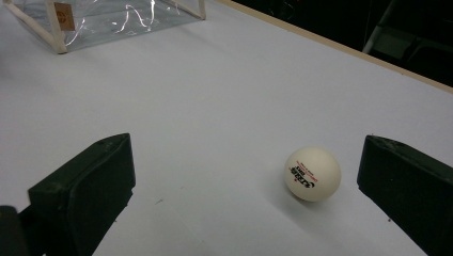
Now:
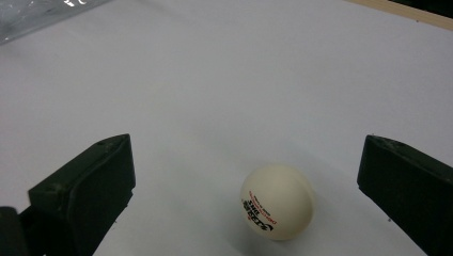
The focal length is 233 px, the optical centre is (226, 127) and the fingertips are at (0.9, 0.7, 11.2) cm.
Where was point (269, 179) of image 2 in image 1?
[311, 152]
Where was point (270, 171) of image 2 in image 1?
[310, 149]
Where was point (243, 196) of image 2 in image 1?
[289, 166]
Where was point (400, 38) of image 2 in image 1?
[390, 84]
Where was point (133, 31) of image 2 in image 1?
[183, 53]
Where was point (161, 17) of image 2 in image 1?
[205, 47]
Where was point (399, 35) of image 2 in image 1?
[389, 81]
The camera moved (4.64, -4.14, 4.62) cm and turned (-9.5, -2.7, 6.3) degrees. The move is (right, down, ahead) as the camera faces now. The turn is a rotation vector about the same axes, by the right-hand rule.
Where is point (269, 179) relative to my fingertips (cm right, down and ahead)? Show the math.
Match in image 1: (311, 152)
Lens distortion: small
Corrected for the turn = (311, 152) rotated by (9.5, 2.7, -6.3) degrees = (324, 103)
Parallax in y = 103 - 179 = -76 px
Pixels from centre = 103 - 127 = -24 px
Depth = (focal length · move down - pixels from centre · move ahead) / parallax = (233 · (-4.14) - (-24) · 4.62) / (-76) = (-964.62 - (-110.88)) / (-76) = -853.74 / (-76) = 11.2 cm
Right of the camera = (x - centre x) · depth / focal length = (269 - 226) · 11.2 / 233 = 2.1 cm
Down from the camera = (y - centre y) · depth / focal length = (179 - 127) · 11.2 / 233 = 2.5 cm
Offset = (right, down, depth) - fingertips = (2.1, 2.5, 11.2) - (0.9, 0.7, 11.2) = (1.2, 1.8, 0.0) cm
Between the fingers? maybe
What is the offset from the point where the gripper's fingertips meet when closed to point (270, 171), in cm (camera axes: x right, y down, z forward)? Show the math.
Match in image 1: (310, 149)
Lens distortion: small
Corrected for the turn = (310, 149) rotated by (9.5, 2.7, -6.3) degrees = (323, 100)
Parallax in y = 100 - 171 = -71 px
Pixels from centre = 100 - 127 = -27 px
Depth = (focal length · move down - pixels from centre · move ahead) / parallax = (233 · (-4.14) - (-27) · 4.62) / (-71) = (-964.62 - (-124.74)) / (-71) = -839.88 / (-71) = 11.8 cm
Right of the camera = (x - centre x) · depth / focal length = (270 - 226) · 11.8 / 233 = 2.2 cm
Down from the camera = (y - centre y) · depth / focal length = (171 - 127) · 11.8 / 233 = 2.2 cm
Offset = (right, down, depth) - fingertips = (2.2, 2.2, 11.8) - (0.9, 0.7, 11.2) = (1.3, 1.5, 0.6) cm
Between the fingers? maybe
